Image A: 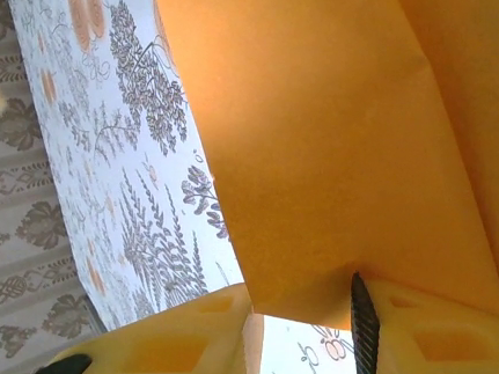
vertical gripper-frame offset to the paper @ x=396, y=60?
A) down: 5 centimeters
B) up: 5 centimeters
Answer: B) up: 5 centimeters
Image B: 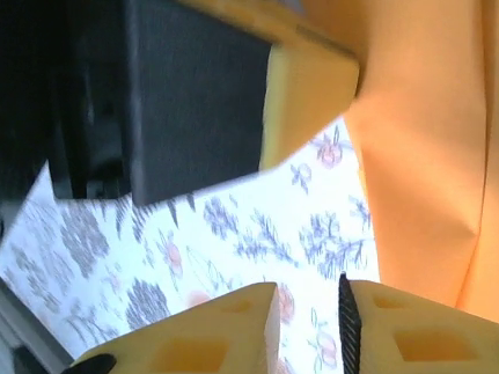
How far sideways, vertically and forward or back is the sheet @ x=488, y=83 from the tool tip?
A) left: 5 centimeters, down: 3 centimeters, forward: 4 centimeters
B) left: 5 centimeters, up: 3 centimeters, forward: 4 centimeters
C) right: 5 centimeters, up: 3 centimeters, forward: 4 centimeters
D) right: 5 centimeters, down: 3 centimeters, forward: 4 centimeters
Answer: C) right: 5 centimeters, up: 3 centimeters, forward: 4 centimeters
